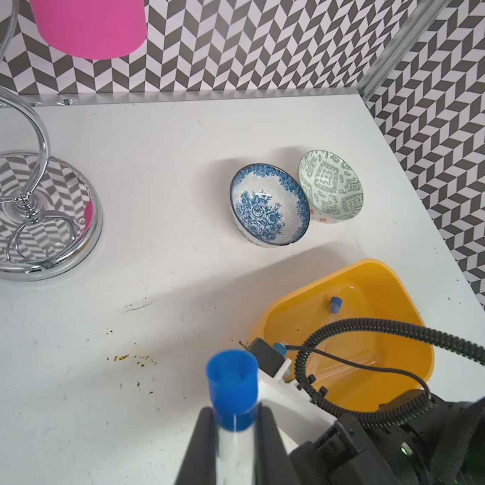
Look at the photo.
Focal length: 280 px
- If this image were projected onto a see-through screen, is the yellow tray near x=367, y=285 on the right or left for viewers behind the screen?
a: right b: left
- b: left
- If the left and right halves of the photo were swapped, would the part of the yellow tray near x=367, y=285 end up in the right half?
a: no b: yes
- a: no
